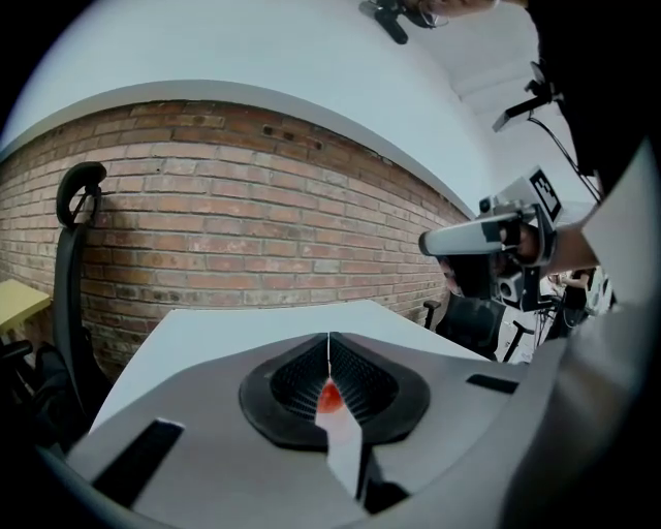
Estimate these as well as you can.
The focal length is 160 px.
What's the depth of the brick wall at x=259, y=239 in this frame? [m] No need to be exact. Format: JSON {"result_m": 0.46}
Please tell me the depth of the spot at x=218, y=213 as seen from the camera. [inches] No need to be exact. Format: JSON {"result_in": 15}
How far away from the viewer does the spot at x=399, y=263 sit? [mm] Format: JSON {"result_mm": 802}
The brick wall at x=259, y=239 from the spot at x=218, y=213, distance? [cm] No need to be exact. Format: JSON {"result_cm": 15}
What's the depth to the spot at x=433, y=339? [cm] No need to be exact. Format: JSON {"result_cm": 40}
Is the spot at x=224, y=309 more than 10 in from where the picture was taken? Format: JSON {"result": true}
